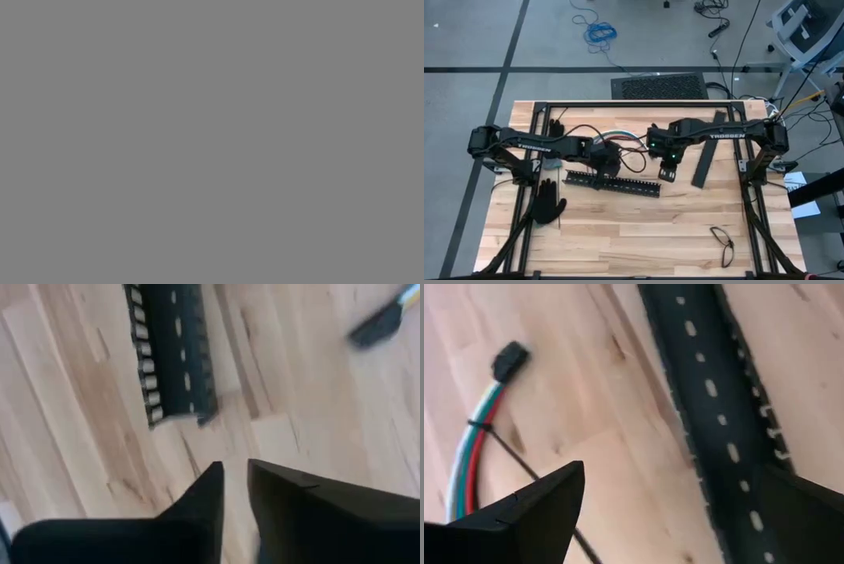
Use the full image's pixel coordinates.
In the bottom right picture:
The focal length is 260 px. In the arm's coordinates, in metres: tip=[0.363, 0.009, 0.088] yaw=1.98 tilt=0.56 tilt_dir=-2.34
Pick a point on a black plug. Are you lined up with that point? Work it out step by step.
Black plug: pixel (510, 361)
Where the gripper would land: (690, 475)
Gap right in the image: about -0.152 m
Gap up in the image: about 0.097 m
Image right, in the arm's axes = (cos(yaw), sin(yaw)) = (cos(1.98), sin(1.98)) = (-0.398, 0.917)
Image up, in the arm's axes = (-sin(yaw), cos(yaw)) = (-0.917, -0.398)
Move = gap right * image right + gap up * image up = -0.152 * (-0.398, 0.917) + 0.097 * (-0.917, -0.398) = (-0.028, -0.178) m
Target = tip + move = (0.363, 0.009) + (-0.028, -0.178) = (0.335, -0.169) m
Distance to move = sqrt((-0.028)^2 + (-0.178)^2) = 0.180 m
Lined up (within 0.02 m)? 0.180 >= 0.02, so no
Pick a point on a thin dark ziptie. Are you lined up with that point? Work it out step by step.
Thin dark ziptie: pixel (523, 460)
Where the gripper would land: (690, 475)
Gap right in the image: about -0.145 m
Gap up in the image: about 0.013 m
Image right, in the arm's axes = (cos(yaw), sin(yaw)) = (cos(1.98), sin(1.98)) = (-0.398, 0.917)
Image up, in the arm's axes = (-sin(yaw), cos(yaw)) = (-0.917, -0.398)
Move = gap right * image right + gap up * image up = -0.145 * (-0.398, 0.917) + 0.013 * (-0.917, -0.398) = (0.046, -0.138) m
Target = tip + move = (0.363, 0.009) + (0.046, -0.138) = (0.409, -0.129) m
Distance to move = sqrt(0.046^2 + (-0.138)^2) = 0.145 m
Lined up (within 0.02 m)? 0.145 >= 0.02, so no
